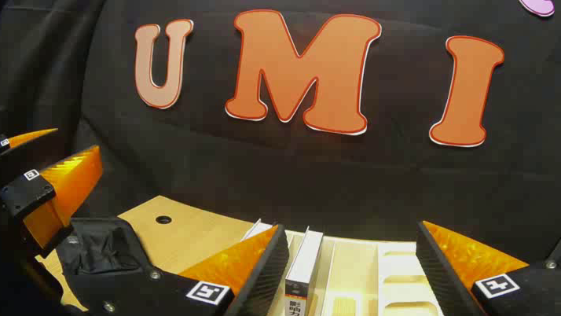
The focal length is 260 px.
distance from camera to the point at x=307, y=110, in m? The depth is 0.604 metres.
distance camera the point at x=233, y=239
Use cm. Somewhere near 72.4 centimetres.
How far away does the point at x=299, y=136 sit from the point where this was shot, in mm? That's 643 millimetres.
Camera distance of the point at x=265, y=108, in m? It's about 0.639 metres away.
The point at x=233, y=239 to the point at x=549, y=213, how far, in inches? I'd say 42.1 inches.
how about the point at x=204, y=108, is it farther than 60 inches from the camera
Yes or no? No
